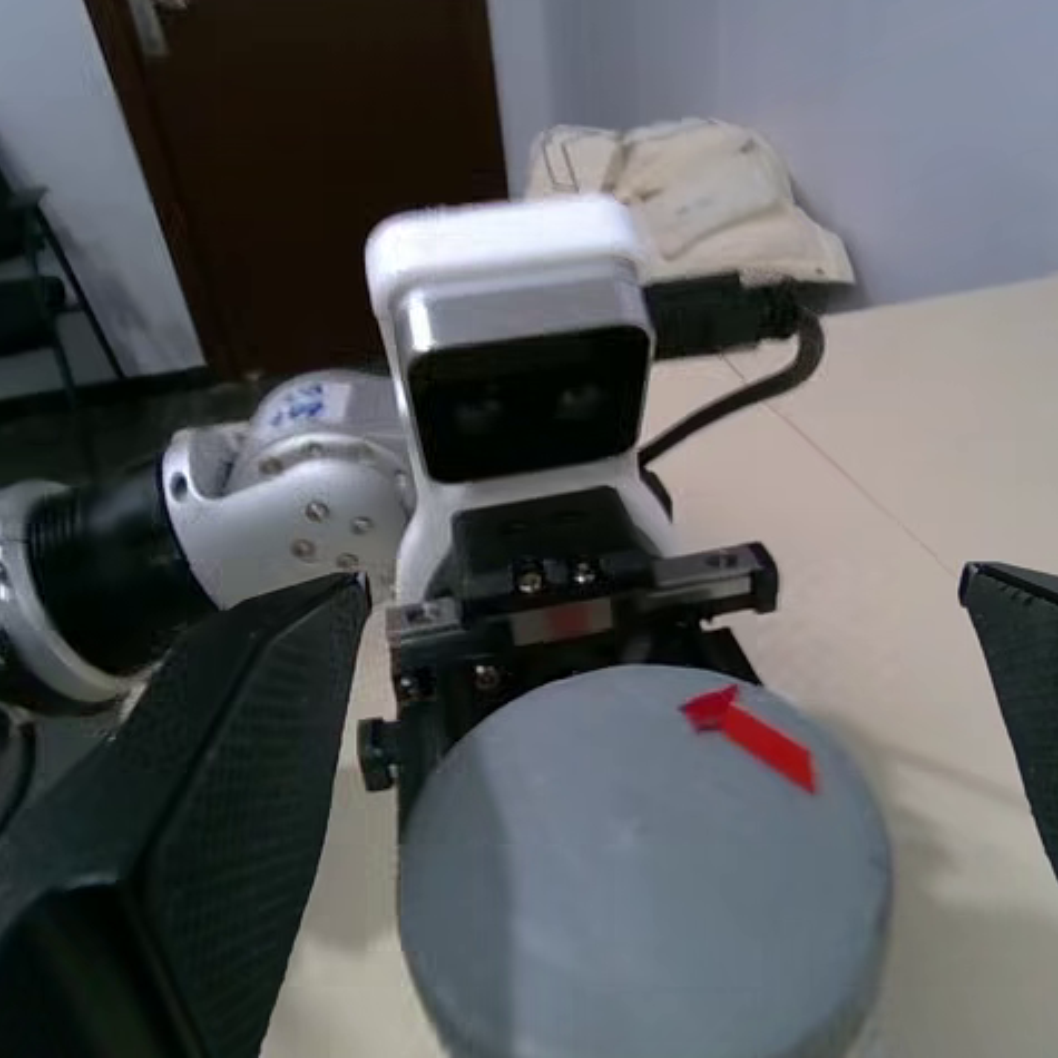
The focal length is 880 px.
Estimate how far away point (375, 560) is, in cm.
24.4
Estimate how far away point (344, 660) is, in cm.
9.1
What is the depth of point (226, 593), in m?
0.241
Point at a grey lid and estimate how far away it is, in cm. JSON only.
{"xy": [622, 892], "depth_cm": 8.1}
